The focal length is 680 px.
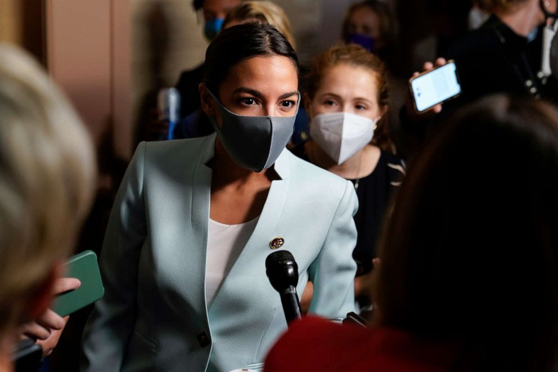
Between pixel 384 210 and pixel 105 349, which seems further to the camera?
pixel 384 210

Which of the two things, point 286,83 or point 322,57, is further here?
point 322,57

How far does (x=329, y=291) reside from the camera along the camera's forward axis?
1863 mm

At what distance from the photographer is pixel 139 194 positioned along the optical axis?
1.81 meters

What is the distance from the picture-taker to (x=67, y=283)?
1.31 meters

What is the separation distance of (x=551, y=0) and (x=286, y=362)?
2.83m

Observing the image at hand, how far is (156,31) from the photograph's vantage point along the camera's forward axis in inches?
116

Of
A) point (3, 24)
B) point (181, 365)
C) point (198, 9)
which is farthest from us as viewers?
point (198, 9)

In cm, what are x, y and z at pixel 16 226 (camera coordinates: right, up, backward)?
(-25, -4, -66)

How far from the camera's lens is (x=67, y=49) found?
2.28 metres

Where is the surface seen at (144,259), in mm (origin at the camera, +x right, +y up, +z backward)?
(-347, -191, -1767)

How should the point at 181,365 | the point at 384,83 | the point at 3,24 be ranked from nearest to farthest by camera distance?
the point at 181,365 → the point at 3,24 → the point at 384,83

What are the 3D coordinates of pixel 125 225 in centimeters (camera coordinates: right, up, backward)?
(-40, -10, -179)

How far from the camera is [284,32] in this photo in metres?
2.69

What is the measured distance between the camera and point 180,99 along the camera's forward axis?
9.42 ft

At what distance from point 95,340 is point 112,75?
108cm

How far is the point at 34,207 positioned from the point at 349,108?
1.88 meters

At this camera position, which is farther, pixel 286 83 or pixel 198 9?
pixel 198 9

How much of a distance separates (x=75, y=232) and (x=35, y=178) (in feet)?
0.37

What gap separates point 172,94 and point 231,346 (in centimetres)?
137

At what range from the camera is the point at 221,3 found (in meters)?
3.01

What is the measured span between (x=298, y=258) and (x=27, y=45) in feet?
3.90

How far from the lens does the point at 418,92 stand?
8.62ft
